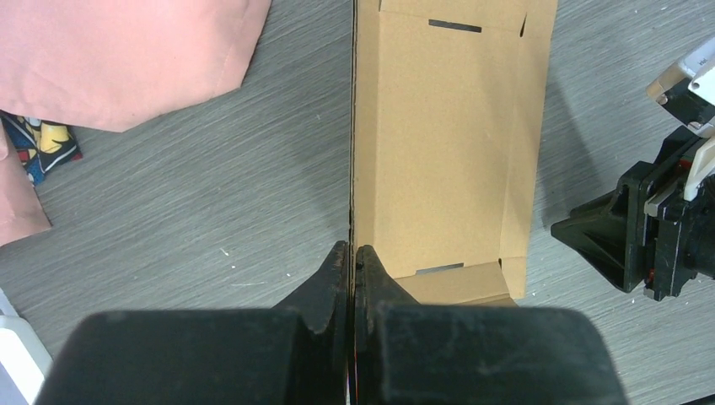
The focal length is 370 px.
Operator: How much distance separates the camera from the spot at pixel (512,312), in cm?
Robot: 3.3 centimetres
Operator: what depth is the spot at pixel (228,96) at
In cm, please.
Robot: 32.9 centimetres
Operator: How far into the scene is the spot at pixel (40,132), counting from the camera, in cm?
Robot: 33.3 centimetres
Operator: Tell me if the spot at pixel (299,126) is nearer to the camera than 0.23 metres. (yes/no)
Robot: No
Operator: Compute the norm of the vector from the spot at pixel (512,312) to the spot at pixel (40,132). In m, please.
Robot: 0.436 metres
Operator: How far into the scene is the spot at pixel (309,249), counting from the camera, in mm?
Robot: 356 millimetres
